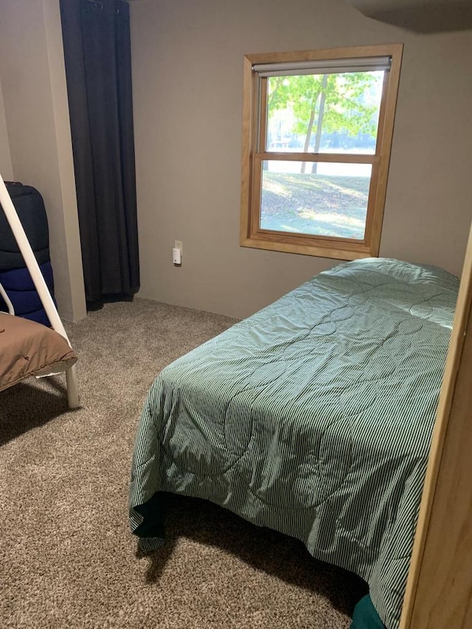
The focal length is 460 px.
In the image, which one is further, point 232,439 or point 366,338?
point 366,338

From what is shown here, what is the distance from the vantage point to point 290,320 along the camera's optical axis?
6.46 ft

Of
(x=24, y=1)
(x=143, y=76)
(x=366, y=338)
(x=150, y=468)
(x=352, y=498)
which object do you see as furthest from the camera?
(x=143, y=76)

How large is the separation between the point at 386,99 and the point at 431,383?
203 cm

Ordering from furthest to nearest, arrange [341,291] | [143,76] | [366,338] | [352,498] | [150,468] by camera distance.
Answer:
[143,76] > [341,291] > [366,338] > [150,468] > [352,498]

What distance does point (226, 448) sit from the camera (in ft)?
4.61

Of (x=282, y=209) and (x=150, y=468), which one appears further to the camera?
(x=282, y=209)

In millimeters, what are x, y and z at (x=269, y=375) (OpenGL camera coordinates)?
(108, -197, -1495)

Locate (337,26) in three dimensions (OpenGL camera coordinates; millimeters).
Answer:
(602, 1706, -2754)

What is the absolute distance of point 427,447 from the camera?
3.77 ft

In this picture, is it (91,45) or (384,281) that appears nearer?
(384,281)

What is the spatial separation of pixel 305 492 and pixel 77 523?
86 cm

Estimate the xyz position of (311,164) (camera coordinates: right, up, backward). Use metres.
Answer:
(0.51, 1.01, -3.14)

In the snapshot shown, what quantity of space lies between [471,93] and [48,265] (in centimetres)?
287

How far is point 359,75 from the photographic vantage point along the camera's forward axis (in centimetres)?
286

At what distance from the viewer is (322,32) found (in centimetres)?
280

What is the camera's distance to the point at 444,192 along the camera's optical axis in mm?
2744

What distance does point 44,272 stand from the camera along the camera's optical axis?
325cm

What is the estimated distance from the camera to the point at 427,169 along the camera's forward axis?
276 cm

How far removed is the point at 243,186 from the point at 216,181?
0.23 metres

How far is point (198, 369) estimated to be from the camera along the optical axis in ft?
5.01

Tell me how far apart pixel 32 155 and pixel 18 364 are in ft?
6.12

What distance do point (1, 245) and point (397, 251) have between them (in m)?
2.53
